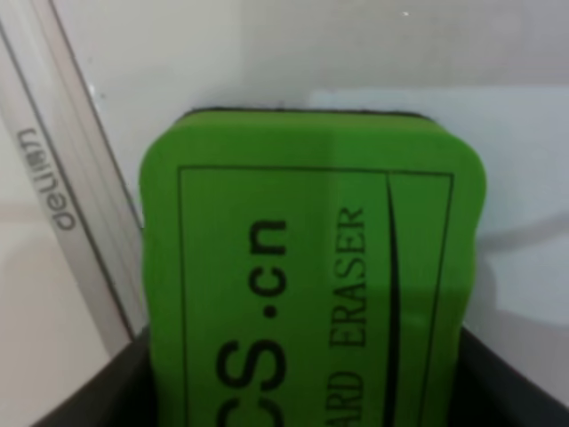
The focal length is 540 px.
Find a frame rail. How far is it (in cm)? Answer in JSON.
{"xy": [71, 204], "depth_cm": 10.8}
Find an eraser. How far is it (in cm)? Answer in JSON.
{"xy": [310, 268], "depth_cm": 8.6}
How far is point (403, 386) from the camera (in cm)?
9.2
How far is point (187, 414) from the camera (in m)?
0.093
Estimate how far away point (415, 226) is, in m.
0.085
